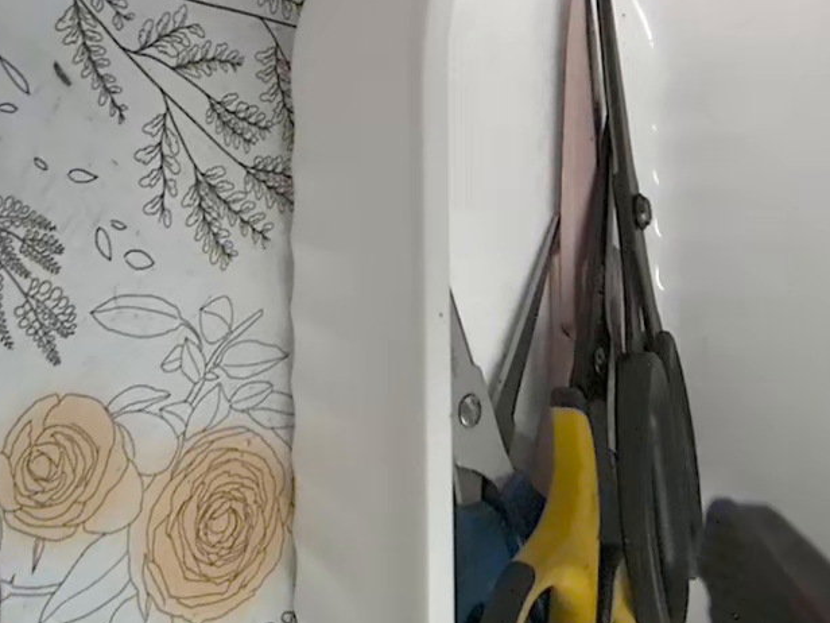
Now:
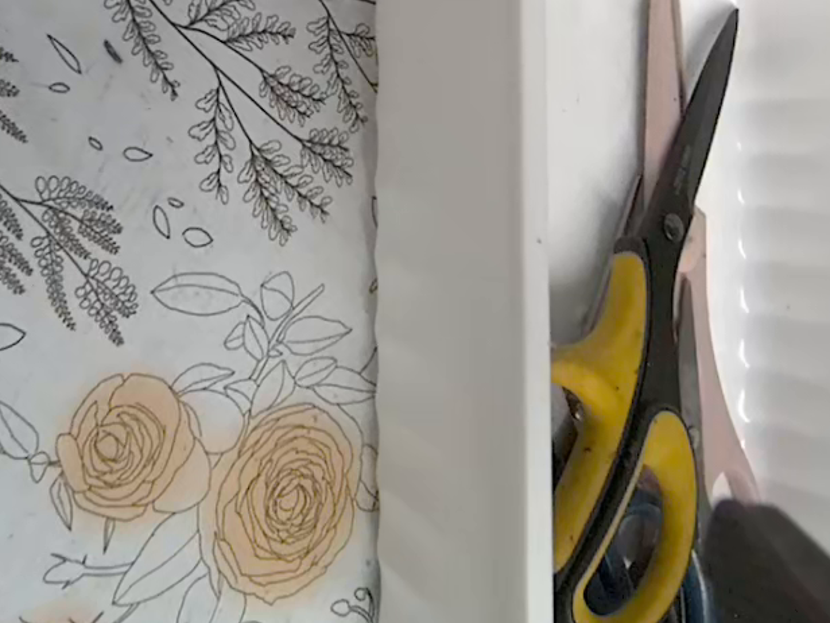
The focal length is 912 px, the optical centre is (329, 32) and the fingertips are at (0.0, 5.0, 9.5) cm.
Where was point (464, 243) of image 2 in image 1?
[394, 274]
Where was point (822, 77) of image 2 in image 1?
[736, 119]
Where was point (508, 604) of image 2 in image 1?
out of view
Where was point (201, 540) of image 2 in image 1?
[131, 561]
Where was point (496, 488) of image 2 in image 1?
[406, 538]
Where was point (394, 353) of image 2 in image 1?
[318, 387]
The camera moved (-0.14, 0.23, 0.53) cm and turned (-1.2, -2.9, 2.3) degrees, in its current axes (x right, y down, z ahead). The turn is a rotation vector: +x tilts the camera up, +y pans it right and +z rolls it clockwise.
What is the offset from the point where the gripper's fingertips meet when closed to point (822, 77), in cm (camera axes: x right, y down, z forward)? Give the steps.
Match in image 1: (736, 119)
Lens distortion: small, but non-square pixels can throw off triangulation
Estimated depth ≈ 25.9 cm
Right of the camera = (x - centre x) × depth / focal length = (822 - 329) × 25.9 / 912 = 14.0 cm
Down from the camera = (y - centre y) × depth / focal length = (77 - 32) × 25.9 / 912 = 1.3 cm
From the fingertips = (right, down, depth) - fingertips = (14.0, 1.3, 25.9) - (0.0, 5.0, 9.5) = (14.0, -3.7, 16.4) cm
Is that point where the fingertips would close? no
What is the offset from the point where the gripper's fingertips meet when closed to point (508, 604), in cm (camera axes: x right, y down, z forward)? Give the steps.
Match in image 1: out of view, so can't triangulate
Estimated depth ≈ 14.8 cm
Right of the camera ≈ 2.9 cm
Down from the camera ≈ 8.7 cm
From the fingertips = (right, down, depth) - fingertips = (2.9, 8.7, 14.8) - (0.0, 5.0, 9.5) = (2.9, 3.7, 5.3) cm
Is that point where the fingertips would close? no
